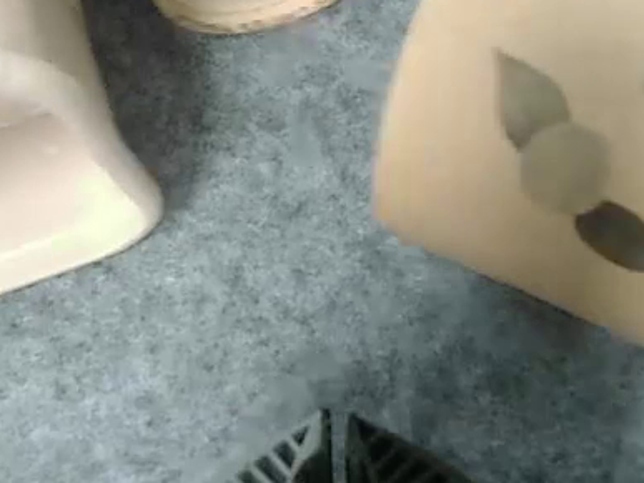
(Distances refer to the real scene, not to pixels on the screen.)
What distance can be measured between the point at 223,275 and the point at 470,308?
2.03 inches

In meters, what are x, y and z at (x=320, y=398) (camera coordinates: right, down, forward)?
(0.000, 0.032, 0.151)

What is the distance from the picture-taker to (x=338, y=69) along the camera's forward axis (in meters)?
0.169

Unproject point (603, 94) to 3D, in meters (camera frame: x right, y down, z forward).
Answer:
(0.040, -0.021, 0.106)

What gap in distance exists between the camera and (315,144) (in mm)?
165

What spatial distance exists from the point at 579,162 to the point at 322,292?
6.5 cm

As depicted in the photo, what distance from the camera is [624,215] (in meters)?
0.107

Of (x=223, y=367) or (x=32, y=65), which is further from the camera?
(x=223, y=367)

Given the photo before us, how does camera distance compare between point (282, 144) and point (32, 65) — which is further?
point (282, 144)

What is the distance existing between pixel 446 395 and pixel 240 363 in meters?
0.042

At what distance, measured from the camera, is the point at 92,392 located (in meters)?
0.154

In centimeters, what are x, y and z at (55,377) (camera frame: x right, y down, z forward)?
(-5.3, 2.7, 15.5)

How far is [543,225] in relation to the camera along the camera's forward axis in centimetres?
11.3

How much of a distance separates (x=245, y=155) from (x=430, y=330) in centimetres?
5.4

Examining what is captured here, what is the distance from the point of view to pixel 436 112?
115 mm

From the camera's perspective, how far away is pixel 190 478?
0.486ft

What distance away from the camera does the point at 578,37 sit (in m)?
0.109

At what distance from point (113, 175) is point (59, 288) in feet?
0.127

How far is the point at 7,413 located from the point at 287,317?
0.190 feet

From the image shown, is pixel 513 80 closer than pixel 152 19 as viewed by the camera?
Yes

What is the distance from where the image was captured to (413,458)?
0.362 ft
